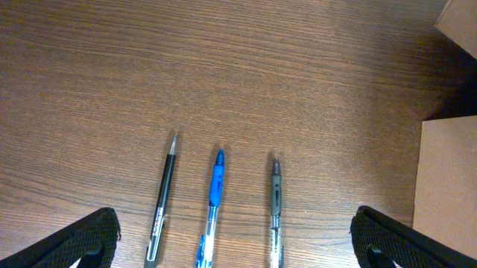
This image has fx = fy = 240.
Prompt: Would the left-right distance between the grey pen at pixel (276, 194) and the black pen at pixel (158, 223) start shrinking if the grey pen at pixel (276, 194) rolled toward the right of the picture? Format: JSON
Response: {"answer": "no"}

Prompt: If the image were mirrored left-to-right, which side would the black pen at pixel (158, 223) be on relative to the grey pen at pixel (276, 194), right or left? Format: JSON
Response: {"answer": "right"}

